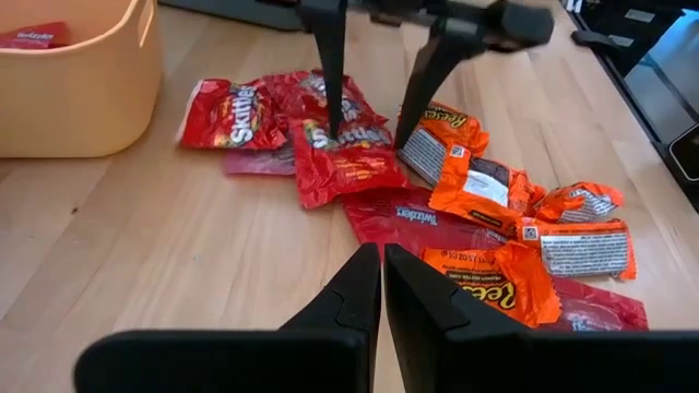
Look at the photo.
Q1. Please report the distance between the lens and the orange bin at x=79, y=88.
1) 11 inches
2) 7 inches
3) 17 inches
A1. 2) 7 inches

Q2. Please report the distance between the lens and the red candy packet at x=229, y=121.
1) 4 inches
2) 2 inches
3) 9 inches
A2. 3) 9 inches

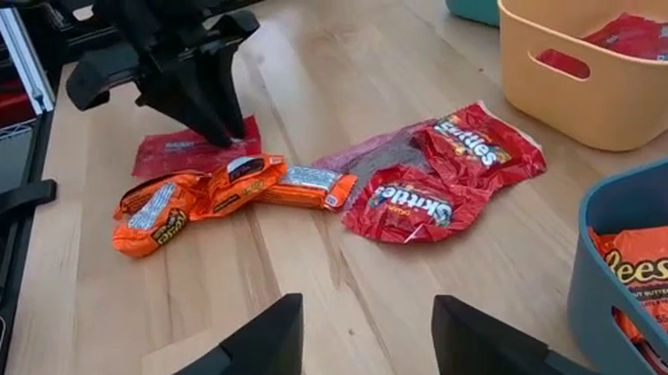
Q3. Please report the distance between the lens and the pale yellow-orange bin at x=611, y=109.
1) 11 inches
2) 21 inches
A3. 1) 11 inches

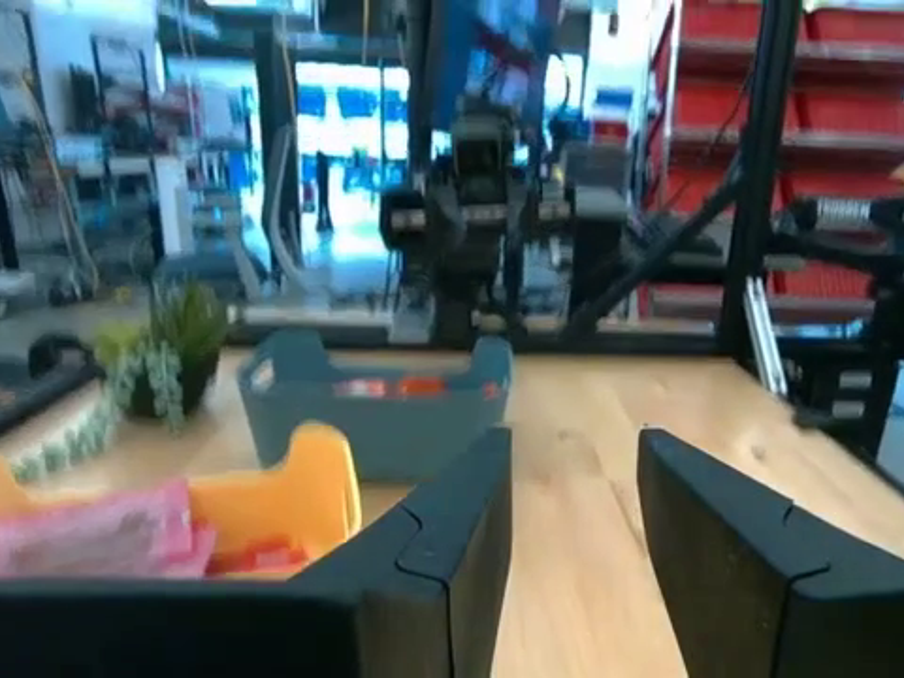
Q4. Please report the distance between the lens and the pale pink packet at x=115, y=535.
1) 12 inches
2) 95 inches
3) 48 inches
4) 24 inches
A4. 1) 12 inches

